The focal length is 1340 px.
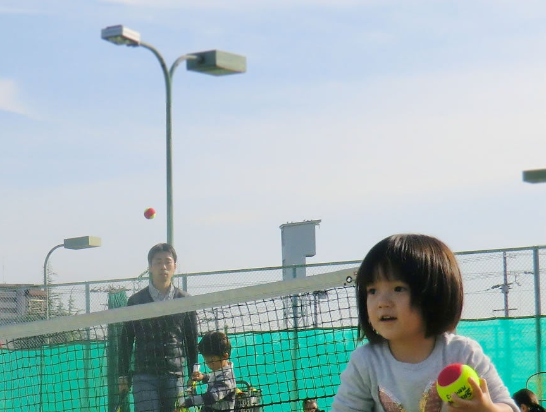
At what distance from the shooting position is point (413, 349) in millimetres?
3853

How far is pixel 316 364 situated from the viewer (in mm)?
8271

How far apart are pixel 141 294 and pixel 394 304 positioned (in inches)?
250

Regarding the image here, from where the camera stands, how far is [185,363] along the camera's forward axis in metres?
9.25

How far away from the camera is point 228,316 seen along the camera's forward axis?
8.06m

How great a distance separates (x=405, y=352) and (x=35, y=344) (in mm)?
13613

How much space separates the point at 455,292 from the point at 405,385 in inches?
11.9

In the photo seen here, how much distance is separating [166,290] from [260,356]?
2.73 feet

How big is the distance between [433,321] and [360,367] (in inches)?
9.7

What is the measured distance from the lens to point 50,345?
56.3 feet

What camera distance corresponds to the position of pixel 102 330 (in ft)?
49.0

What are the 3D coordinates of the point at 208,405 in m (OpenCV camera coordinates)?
(-0.42, 1.33, 8.82)

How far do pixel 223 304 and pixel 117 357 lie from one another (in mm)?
5129

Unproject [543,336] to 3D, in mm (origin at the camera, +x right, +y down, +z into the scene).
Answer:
(3401, 1660, 17182)

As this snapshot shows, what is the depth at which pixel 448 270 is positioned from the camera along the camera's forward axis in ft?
12.6

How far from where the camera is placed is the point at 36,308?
79.4 feet

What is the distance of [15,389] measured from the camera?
1843 cm

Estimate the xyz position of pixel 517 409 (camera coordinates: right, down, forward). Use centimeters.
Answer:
(68, 57, 375)
